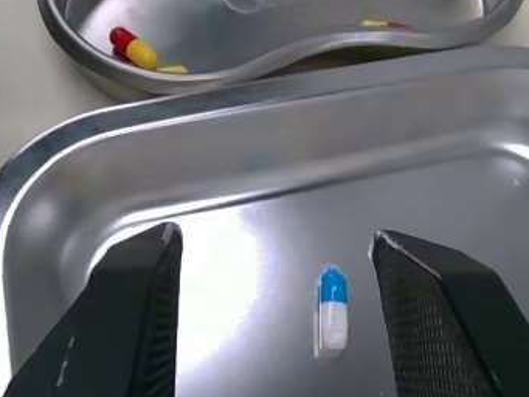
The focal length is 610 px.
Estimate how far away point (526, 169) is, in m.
0.202
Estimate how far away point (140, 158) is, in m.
0.184
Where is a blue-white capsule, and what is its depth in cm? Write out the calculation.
Location: (332, 289)
Edge pixels: (331, 267), (331, 355)
Apparent size = 355 - 267 = 88 px
Real size: about 2.5 cm
Distance = focal length * real size / apparent size = 610 * 2.5 / 88 = 17.3 cm
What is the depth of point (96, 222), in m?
0.180
